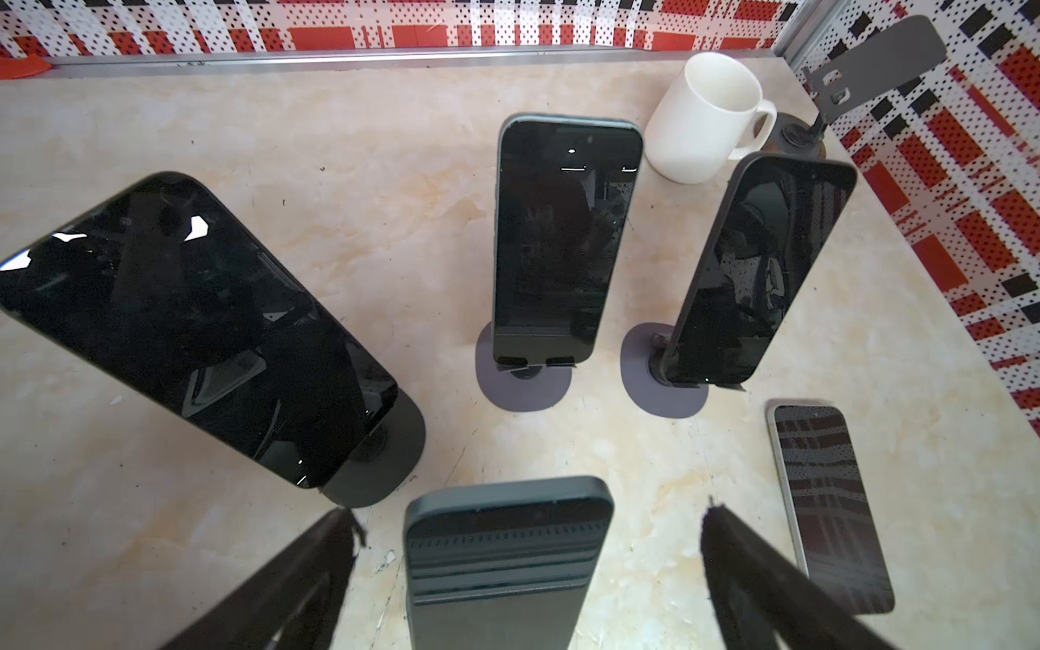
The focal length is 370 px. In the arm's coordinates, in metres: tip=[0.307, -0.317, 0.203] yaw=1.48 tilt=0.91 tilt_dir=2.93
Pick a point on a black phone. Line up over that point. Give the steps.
Black phone: at (785, 199)
Going straight down, the gripper lands at: (511, 526)
Offset right in the picture ~ 0.150 m
Offset up in the picture ~ 0.148 m
Picture right, in the arm's axes = (cos(yaw), sin(yaw)) = (cos(1.48), sin(1.48)) = (0.091, 0.996)
Picture up, in the arm's axes = (-sin(yaw), cos(yaw)) = (-0.996, 0.091)
Move = offset right * picture right + offset up * picture up = 0.150 * (0.091, 0.996) + 0.148 * (-0.996, 0.091) = (-0.134, 0.163) m
New position = tip + move = (0.307, -0.317) + (-0.134, 0.163) = (0.173, -0.154) m
Distance to move = sqrt((-0.134)**2 + 0.163**2) = 0.211 m
Already lined up (within 0.02 m)? 0.211 >= 0.02, so no
